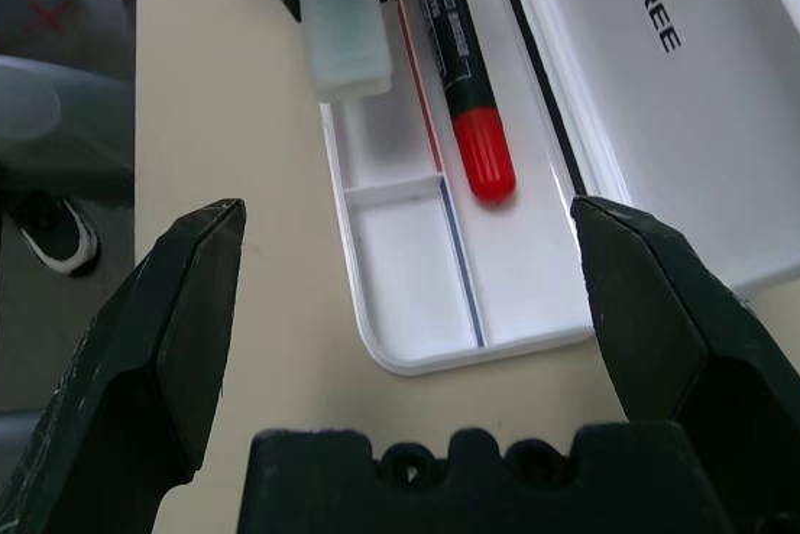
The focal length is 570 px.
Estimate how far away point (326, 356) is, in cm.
19.0
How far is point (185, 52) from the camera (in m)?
0.240
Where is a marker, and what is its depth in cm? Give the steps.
Location: (466, 84)
Endpoints: (441, 70), (482, 59)
Size in the image = √((482 − 441)² + (70 − 59)²) = 42 px
Actual size ≈ 1.6 cm
Depth = focal length × actual size ÷ size in the image = 570 × 1.6 ÷ 42 = 21.7 cm
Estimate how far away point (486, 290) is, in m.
0.191
